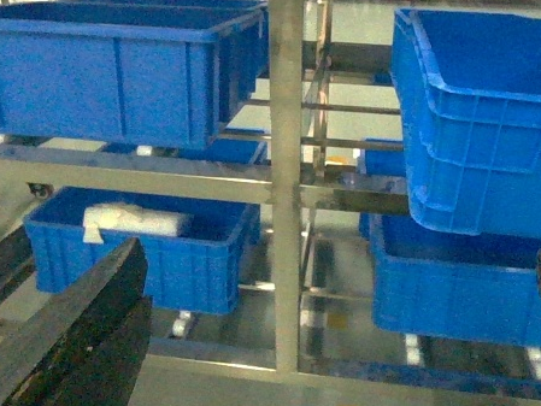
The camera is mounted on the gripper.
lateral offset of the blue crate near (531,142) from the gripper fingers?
Roughly 205 mm right for the blue crate near (531,142).
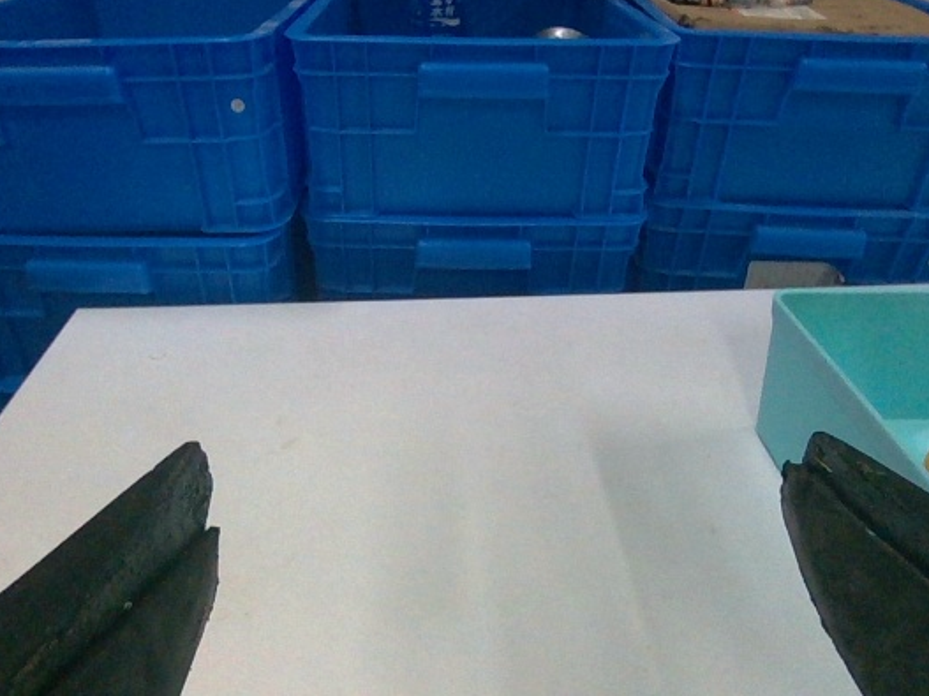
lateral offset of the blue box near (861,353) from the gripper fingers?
Roughly 256 mm right for the blue box near (861,353).
